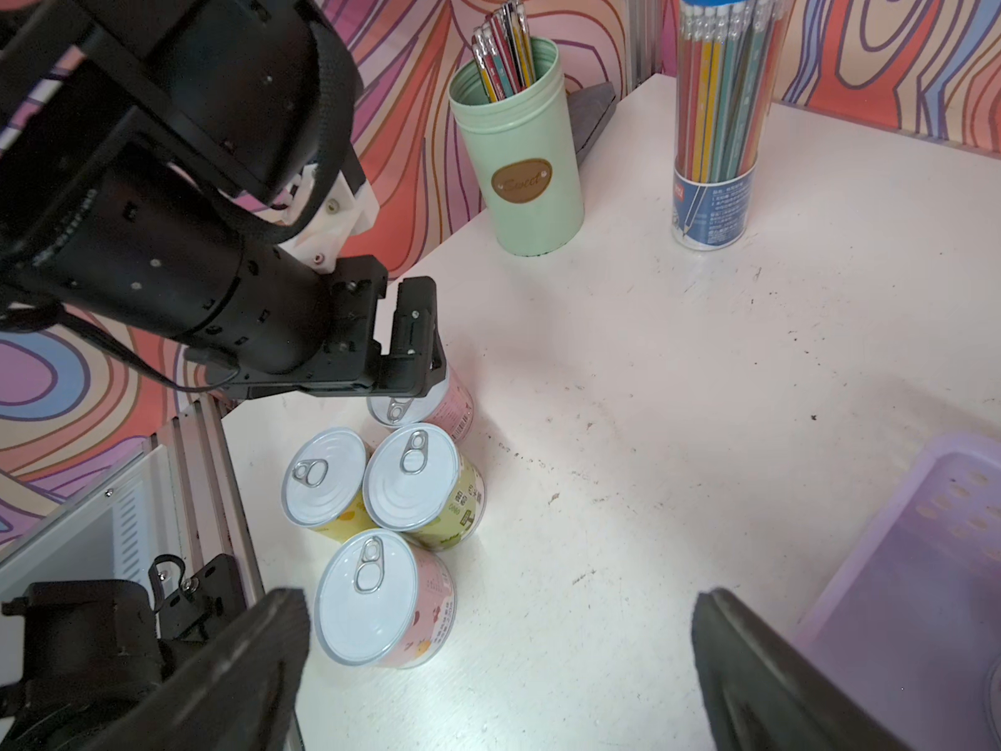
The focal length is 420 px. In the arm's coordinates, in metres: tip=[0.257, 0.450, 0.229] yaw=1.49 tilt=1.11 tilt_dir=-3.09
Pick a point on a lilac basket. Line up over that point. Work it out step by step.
Lilac basket: at (984, 569)
Where the gripper would land: (598, 671)
Error right in the picture: about 0.218 m
Error up in the picture: about 0.043 m
Picture right, in the arm's axes = (cos(yaw), sin(yaw)) = (cos(1.49), sin(1.49)) = (0.081, 0.997)
Picture up, in the arm's axes = (-sin(yaw), cos(yaw)) = (-0.997, 0.081)
Move = error right * picture right + error up * picture up = 0.218 * (0.081, 0.997) + 0.043 * (-0.997, 0.081) = (-0.025, 0.221) m
New position = tip + move = (0.257, 0.450) + (-0.025, 0.221) = (0.232, 0.671) m
Length of the move = sqrt((-0.025)^2 + 0.221^2) = 0.222 m
Lined up already (within 0.02 m)? 0.222 >= 0.02, so no
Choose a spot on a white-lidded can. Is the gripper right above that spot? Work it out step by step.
White-lidded can: at (425, 489)
Where the gripper would land: (598, 671)
Error right in the picture: about -0.103 m
Error up in the picture: about 0.098 m
Picture right, in the arm's axes = (cos(yaw), sin(yaw)) = (cos(1.49), sin(1.49)) = (0.081, 0.997)
Picture up, in the arm's axes = (-sin(yaw), cos(yaw)) = (-0.997, 0.081)
Move = error right * picture right + error up * picture up = -0.103 * (0.081, 0.997) + 0.098 * (-0.997, 0.081) = (-0.106, -0.095) m
New position = tip + move = (0.257, 0.450) + (-0.106, -0.095) = (0.151, 0.355) m
Length of the move = sqrt((-0.106)^2 + (-0.095)^2) = 0.142 m
Lined up (within 0.02 m)? 0.142 >= 0.02, so no
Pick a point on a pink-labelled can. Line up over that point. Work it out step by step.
Pink-labelled can: at (387, 596)
Where the gripper would land: (598, 671)
Error right in the picture: about -0.121 m
Error up in the picture: about 0.034 m
Picture right, in the arm's axes = (cos(yaw), sin(yaw)) = (cos(1.49), sin(1.49)) = (0.081, 0.997)
Picture up, in the arm's axes = (-sin(yaw), cos(yaw)) = (-0.997, 0.081)
Move = error right * picture right + error up * picture up = -0.121 * (0.081, 0.997) + 0.034 * (-0.997, 0.081) = (-0.044, -0.118) m
New position = tip + move = (0.257, 0.450) + (-0.044, -0.118) = (0.213, 0.332) m
Length of the move = sqrt((-0.044)^2 + (-0.118)^2) = 0.126 m
Lined up already (within 0.02 m)? 0.126 >= 0.02, so no
